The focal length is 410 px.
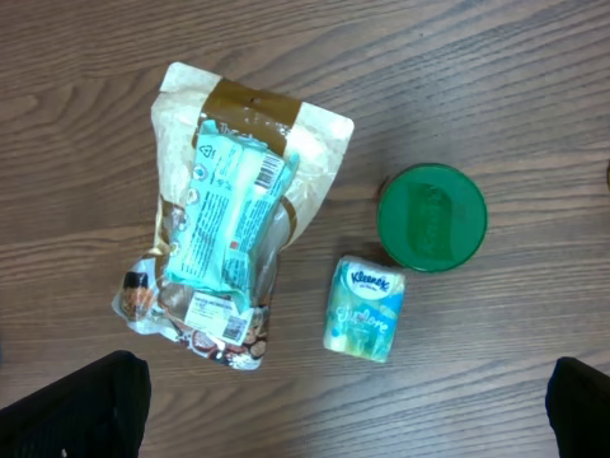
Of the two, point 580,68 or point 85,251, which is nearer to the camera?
point 580,68

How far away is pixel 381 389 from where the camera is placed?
35.4cm

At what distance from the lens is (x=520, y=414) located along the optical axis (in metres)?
0.333

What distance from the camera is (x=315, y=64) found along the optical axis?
1.044 feet

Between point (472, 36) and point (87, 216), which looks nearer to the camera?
point (472, 36)

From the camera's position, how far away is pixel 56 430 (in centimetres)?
7.4

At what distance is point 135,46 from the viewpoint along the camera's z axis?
34.6cm

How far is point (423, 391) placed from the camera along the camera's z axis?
347 mm

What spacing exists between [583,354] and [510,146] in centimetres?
17.9

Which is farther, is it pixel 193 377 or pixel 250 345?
pixel 193 377

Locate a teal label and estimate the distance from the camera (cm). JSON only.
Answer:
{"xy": [234, 218], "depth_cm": 31.0}

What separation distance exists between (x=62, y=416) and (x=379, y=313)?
0.858ft

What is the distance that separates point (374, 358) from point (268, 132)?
19.4cm

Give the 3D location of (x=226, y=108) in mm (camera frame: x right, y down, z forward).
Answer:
(-59, -92, 322)

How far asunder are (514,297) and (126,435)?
0.304 m

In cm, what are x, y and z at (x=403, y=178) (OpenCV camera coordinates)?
(5.8, -2.9, 23.8)

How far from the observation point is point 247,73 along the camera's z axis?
0.330m

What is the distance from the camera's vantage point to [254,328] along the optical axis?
0.343 meters
